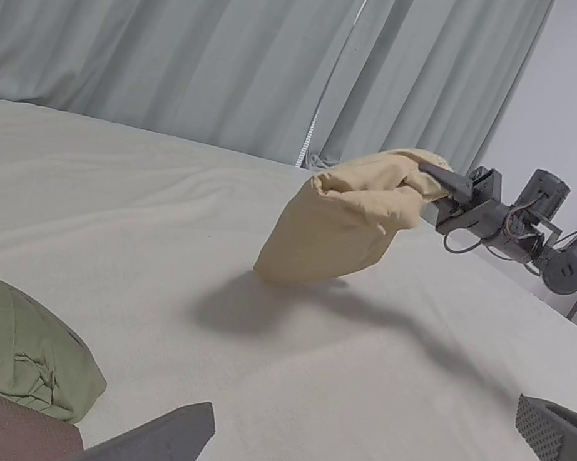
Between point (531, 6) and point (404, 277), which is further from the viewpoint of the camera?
point (531, 6)

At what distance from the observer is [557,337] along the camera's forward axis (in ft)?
2.17

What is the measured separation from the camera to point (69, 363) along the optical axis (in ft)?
0.72

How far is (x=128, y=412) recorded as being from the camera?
9.08 inches

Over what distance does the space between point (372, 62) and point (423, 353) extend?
51.67 inches

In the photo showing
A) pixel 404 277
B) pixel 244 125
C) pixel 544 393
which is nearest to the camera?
pixel 544 393

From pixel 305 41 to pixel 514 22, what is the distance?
1459 mm

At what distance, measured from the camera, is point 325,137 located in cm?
145.6

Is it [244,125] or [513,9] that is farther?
[513,9]

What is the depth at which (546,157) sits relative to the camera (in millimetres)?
1686

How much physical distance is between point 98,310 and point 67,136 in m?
0.62

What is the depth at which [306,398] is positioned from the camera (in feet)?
1.00

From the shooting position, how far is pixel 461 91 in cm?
158.4

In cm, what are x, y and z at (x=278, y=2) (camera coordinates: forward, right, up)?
(103.2, -6.8, 80.6)

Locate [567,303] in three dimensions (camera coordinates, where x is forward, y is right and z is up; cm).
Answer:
(177.5, 200.8, -53.3)

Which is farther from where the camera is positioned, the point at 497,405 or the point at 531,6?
the point at 531,6

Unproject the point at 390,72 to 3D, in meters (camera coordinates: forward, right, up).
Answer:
(1.361, 0.444, 0.733)

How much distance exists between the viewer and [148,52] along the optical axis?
96.3 cm

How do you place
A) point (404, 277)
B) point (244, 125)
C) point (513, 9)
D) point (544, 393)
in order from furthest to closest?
point (513, 9) → point (244, 125) → point (404, 277) → point (544, 393)

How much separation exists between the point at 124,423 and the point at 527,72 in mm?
2615

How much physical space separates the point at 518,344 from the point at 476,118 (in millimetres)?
1749

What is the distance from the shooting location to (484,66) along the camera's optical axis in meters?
1.58

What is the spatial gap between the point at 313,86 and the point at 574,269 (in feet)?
3.91
